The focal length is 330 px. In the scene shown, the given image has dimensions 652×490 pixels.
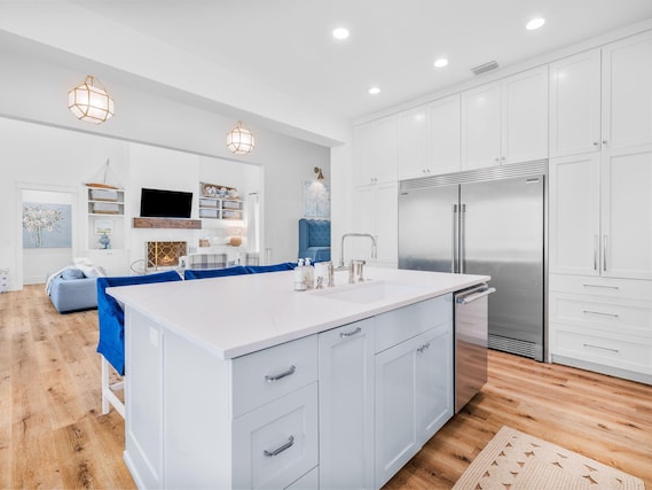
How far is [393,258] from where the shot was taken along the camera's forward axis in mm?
4028

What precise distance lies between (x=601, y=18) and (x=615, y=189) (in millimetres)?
1285

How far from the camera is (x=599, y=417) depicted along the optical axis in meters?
2.02

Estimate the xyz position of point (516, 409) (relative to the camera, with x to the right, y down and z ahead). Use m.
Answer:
(1.24, 1.07, 2.11)

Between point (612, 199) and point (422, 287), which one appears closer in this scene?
point (422, 287)

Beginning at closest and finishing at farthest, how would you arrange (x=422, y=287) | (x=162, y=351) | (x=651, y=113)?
(x=162, y=351)
(x=422, y=287)
(x=651, y=113)

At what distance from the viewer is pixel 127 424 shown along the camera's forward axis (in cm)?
164

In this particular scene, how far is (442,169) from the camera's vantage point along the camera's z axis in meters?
3.56

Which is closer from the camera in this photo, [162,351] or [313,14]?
[162,351]

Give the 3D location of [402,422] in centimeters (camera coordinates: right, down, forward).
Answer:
(35, 81, 149)

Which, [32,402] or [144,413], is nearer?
[144,413]

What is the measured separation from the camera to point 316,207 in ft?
23.9

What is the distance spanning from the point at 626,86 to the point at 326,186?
18.5ft

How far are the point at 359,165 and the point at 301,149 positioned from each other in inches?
114

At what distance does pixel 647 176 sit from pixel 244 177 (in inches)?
332

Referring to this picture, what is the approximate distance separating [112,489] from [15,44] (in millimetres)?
2793

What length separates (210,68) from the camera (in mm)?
3094

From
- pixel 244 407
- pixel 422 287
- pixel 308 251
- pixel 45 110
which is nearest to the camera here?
pixel 244 407

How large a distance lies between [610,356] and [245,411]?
3067 millimetres

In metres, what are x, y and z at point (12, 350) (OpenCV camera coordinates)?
(-3.16, 1.06, 3.39)

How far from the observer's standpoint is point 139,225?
7.71 metres

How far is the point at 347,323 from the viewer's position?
46.9 inches

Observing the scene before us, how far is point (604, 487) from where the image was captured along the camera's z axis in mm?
1442
